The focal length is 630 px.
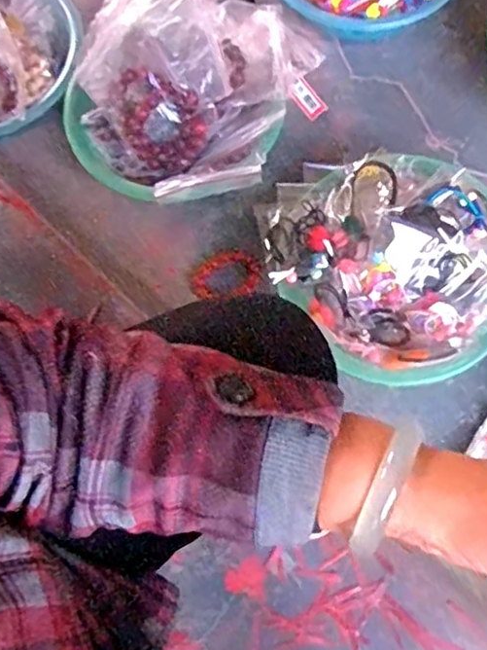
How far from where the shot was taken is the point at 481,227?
1.921 ft

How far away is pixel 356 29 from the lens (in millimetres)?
753

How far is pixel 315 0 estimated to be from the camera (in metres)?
0.762

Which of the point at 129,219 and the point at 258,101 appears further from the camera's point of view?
the point at 129,219

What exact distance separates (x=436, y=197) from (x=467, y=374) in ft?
0.626

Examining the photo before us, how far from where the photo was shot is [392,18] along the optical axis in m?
0.735

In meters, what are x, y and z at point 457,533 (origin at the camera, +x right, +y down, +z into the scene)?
(0.098, 0.096, 0.276)

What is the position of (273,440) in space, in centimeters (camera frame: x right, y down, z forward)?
(1.5, 5.6, 30.0)

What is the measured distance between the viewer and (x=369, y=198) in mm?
641

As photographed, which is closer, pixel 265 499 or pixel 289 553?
pixel 265 499

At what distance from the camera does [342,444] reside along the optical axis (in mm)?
295

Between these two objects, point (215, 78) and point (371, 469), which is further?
point (215, 78)

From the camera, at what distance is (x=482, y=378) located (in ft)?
2.124

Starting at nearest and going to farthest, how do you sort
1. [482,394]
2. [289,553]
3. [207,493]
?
1. [207,493]
2. [482,394]
3. [289,553]

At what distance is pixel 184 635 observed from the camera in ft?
2.498

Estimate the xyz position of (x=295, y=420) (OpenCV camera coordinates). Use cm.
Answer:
(2.6, 4.7, 29.9)

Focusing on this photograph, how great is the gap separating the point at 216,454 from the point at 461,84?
71.6 centimetres

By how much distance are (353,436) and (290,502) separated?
4.5cm

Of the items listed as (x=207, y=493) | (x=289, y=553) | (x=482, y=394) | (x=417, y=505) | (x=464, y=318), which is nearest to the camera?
(x=417, y=505)

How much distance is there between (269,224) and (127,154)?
0.184 m

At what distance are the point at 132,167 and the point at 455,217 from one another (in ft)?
1.156

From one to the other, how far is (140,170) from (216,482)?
48.2 centimetres

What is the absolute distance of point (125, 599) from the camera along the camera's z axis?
41.9cm
